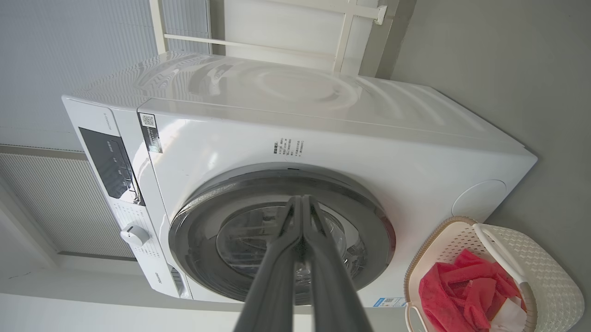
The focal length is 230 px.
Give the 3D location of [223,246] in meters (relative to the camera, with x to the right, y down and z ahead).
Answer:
(-0.169, 0.152, 0.538)

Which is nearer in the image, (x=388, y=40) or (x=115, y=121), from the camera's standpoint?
(x=115, y=121)

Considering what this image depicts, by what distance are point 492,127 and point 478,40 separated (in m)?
0.28

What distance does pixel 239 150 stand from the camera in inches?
14.85

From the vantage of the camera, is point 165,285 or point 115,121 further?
point 165,285

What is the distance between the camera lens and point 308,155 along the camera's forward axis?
382 mm

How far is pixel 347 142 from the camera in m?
0.37

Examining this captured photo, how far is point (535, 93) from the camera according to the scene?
43.0cm

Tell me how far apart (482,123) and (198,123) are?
598 millimetres

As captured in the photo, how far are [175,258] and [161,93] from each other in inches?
13.13

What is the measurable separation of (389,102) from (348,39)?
0.86 metres

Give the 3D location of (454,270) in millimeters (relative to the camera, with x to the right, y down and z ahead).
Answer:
(324, 178, 449)

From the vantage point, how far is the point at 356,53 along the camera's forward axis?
1223 millimetres

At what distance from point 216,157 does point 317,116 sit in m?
0.19

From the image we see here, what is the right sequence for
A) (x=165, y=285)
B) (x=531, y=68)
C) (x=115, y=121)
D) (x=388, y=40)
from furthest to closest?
(x=388, y=40), (x=165, y=285), (x=531, y=68), (x=115, y=121)

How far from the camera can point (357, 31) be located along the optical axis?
1.16m

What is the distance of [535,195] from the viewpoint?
417 mm

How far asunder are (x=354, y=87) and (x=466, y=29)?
1.239 feet

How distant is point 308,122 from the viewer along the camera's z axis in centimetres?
37.4

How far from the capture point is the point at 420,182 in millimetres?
420

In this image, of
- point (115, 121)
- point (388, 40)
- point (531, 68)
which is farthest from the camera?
point (388, 40)

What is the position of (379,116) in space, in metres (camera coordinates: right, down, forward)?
(0.168, -0.132, 0.444)

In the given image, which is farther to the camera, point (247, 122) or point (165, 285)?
point (165, 285)
